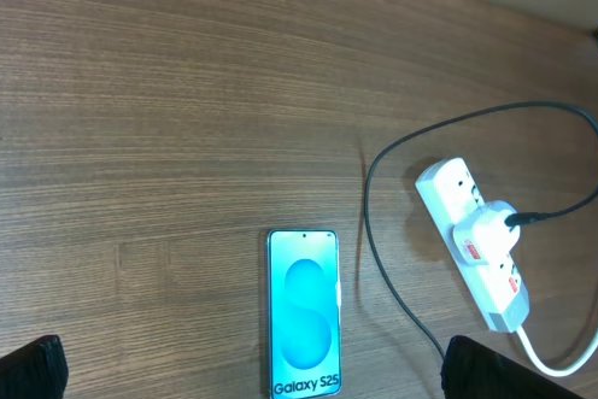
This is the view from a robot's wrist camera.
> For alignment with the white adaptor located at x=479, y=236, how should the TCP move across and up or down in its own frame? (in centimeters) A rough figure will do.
right by 21 cm / down by 11 cm
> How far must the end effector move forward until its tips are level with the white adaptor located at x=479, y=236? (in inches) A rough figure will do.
10 in
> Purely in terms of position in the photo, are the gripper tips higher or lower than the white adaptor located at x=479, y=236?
lower
